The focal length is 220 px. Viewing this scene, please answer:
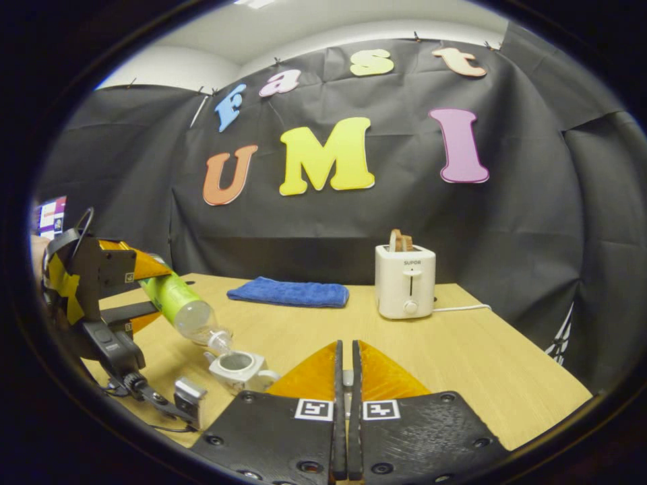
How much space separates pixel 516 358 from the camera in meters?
0.196

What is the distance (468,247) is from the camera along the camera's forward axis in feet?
1.956

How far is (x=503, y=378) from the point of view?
16.3 cm

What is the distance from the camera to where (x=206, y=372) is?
252mm

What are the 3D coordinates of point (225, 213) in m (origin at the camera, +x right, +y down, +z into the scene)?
(-0.473, -0.155, 0.948)

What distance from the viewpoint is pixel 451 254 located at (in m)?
0.628

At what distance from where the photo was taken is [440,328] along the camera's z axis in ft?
1.259

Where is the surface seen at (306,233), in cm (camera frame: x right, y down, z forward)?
(-6.2, -3.8, 79.6)

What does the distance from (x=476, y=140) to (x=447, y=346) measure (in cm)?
69.2

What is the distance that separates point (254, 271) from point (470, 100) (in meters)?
1.180

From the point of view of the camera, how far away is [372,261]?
72.0 cm

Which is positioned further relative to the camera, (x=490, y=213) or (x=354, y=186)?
(x=354, y=186)

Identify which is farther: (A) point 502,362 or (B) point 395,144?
(B) point 395,144

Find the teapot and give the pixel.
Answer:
(240, 368)

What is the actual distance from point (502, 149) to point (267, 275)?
1.055 m

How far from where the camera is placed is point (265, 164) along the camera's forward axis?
87.4 centimetres

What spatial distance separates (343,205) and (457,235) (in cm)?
40.8
